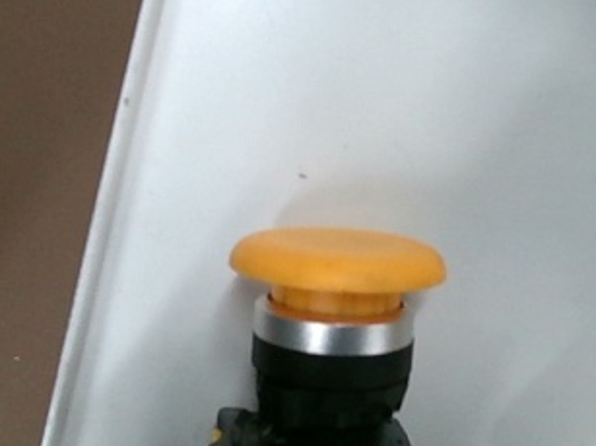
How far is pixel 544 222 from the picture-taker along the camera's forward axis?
0.512ft

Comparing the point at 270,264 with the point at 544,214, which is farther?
the point at 544,214

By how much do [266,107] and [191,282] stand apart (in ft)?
0.124

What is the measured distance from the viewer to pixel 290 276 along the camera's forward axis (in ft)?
0.394

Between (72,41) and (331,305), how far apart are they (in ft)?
0.909

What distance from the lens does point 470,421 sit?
15.9 centimetres

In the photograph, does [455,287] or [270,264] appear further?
[455,287]

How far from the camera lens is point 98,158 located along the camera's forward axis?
36.3 cm

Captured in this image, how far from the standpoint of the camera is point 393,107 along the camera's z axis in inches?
6.02

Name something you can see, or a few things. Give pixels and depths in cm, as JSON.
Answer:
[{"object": "button", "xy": [329, 427], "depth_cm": 12.5}]

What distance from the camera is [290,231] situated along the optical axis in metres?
0.143

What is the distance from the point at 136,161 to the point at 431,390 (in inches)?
3.02

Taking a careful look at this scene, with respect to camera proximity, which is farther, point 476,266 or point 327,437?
point 476,266

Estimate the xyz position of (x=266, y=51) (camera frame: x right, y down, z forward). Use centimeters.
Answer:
(-0.6, -3.4, 15.0)

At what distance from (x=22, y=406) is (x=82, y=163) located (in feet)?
0.392

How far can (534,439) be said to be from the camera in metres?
0.159

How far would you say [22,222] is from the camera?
364 mm

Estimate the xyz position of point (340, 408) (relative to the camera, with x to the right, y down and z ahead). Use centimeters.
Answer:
(0.7, 3.1, 12.5)
